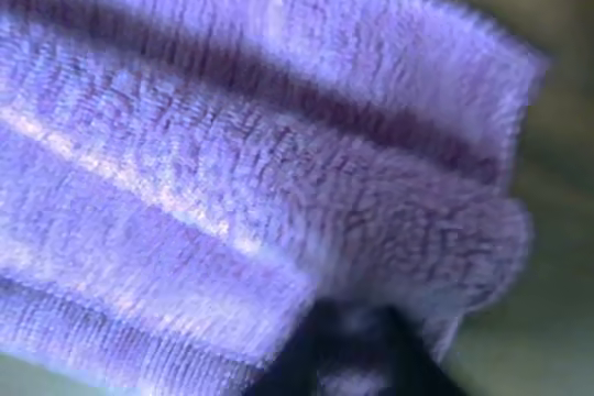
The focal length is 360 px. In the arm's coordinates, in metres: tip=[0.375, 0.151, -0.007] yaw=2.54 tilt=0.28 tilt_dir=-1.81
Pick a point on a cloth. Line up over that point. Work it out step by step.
Cloth: at (257, 144)
Where the gripper would land: (348, 327)
Offset right in the picture: about -0.020 m
Offset up in the picture: about 0.048 m
Picture right, in the arm's axes = (cos(yaw), sin(yaw)) = (cos(2.54), sin(2.54)) = (-0.824, 0.566)
Picture up, in the arm's axes = (-sin(yaw), cos(yaw)) = (-0.566, -0.824)
Move = offset right * picture right + offset up * picture up = -0.020 * (-0.824, 0.566) + 0.048 * (-0.566, -0.824) = (-0.011, -0.051) m
Target = tip + move = (0.375, 0.151) + (-0.011, -0.051) = (0.364, 0.100) m
Length of the move = sqrt((-0.011)^2 + (-0.051)^2) = 0.052 m
Lined up before moving (within 0.02 m)? 0.052 >= 0.02, so no
